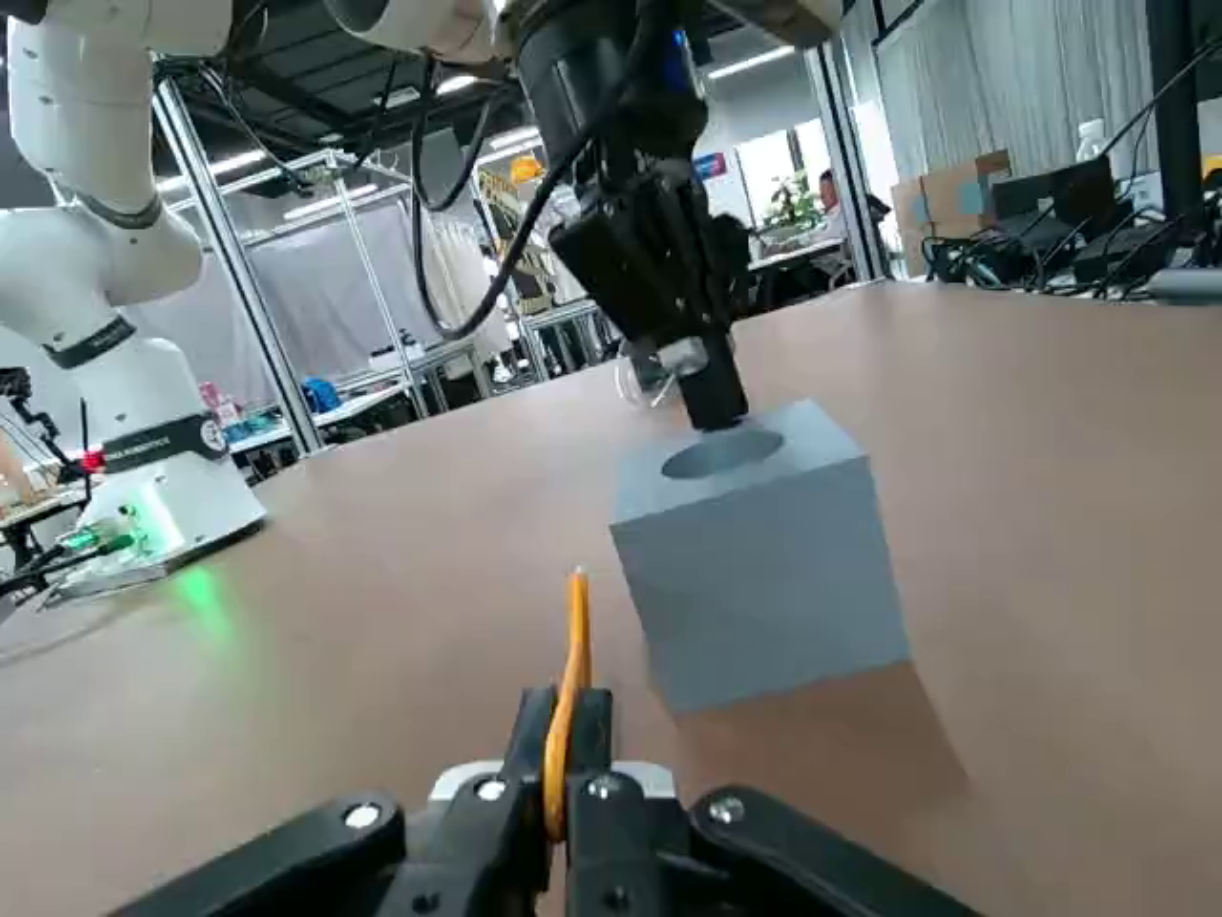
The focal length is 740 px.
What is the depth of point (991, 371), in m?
0.59
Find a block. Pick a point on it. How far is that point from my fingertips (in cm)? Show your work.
Where the fingertips would meet: pixel (572, 720), depth ≈ 15.6 cm
Block: pixel (749, 535), depth ≈ 24.8 cm
Forward = object depth − fingertip depth = 24.8 − 15.6 = 9.2 cm
Right of the fingertips ≈ 5.4 cm
Down from the fingertips ≈ -3.0 cm
Total distance = √(forward² + right² + down²) = √(9.2² + 5.4² + (-3.0)²) = 11.1 cm
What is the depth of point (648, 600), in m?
0.26
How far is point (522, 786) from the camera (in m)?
0.11
